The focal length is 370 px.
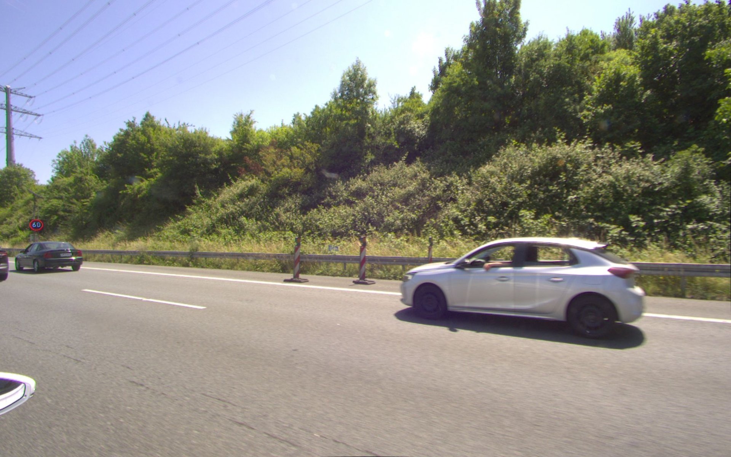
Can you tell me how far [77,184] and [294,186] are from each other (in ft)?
103

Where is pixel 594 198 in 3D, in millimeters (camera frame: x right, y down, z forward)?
(8473, -1295, 13827)

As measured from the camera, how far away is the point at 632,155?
14.9 meters

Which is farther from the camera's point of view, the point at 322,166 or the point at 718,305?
the point at 322,166

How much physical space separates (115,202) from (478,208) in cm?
3726

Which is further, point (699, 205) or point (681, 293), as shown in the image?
point (699, 205)

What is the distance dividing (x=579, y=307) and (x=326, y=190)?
19.2 meters

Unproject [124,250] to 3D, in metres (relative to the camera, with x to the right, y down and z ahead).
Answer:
(-16.17, 0.93, 25.00)

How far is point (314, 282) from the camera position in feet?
41.7

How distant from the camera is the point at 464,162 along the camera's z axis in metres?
21.7

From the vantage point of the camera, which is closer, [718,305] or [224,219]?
[718,305]

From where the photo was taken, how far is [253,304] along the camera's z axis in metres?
8.50

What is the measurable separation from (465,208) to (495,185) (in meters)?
1.73

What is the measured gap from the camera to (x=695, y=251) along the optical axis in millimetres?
11017

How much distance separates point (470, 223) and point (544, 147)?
4308mm

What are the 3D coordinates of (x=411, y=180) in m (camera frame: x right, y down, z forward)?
(2.66, -3.08, 21.84)

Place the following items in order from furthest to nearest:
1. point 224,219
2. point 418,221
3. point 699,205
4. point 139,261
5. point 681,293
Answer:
point 224,219 → point 139,261 → point 418,221 → point 699,205 → point 681,293

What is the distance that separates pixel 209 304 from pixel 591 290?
7.48 m

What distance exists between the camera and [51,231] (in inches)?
1677

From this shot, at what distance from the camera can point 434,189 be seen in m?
19.1

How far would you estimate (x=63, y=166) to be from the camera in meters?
53.5

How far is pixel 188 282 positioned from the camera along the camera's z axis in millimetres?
12549

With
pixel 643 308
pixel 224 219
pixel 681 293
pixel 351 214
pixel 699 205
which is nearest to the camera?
pixel 643 308
